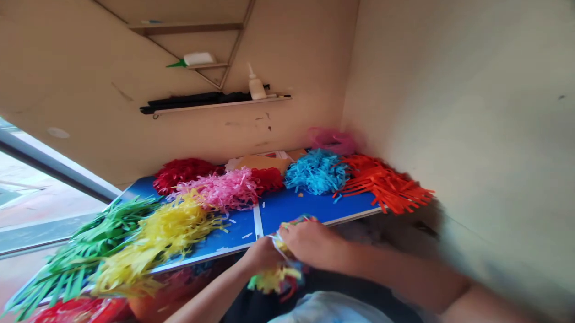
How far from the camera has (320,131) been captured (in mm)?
754

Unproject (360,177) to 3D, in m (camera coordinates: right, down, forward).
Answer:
(0.293, 0.087, 0.574)

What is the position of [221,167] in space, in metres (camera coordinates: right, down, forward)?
(-0.352, 0.043, 0.780)

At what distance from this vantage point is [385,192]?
1.713 feet

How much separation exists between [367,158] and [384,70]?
1.633 feet

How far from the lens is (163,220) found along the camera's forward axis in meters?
0.442

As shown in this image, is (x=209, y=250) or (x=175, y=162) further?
(x=175, y=162)

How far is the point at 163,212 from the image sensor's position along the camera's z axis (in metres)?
0.470

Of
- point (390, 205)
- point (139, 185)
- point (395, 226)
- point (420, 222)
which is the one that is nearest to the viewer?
point (390, 205)

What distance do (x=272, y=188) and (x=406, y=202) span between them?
0.484 m

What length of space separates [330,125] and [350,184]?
0.501 meters

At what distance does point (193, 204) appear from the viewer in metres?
0.507

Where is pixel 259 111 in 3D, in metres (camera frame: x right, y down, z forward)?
(-0.138, -0.327, 0.711)

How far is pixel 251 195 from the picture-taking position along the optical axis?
0.571 metres

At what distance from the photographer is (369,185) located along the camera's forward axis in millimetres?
556

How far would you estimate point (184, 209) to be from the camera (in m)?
0.487

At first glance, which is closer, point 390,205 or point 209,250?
point 209,250

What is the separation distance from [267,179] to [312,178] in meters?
0.198

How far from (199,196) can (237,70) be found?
65.6cm

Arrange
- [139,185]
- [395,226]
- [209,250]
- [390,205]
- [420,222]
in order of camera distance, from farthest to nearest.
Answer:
[139,185], [395,226], [420,222], [390,205], [209,250]

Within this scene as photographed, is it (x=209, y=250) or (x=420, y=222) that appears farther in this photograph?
(x=420, y=222)

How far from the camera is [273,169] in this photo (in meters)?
0.693

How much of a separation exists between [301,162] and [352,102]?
19.31 inches
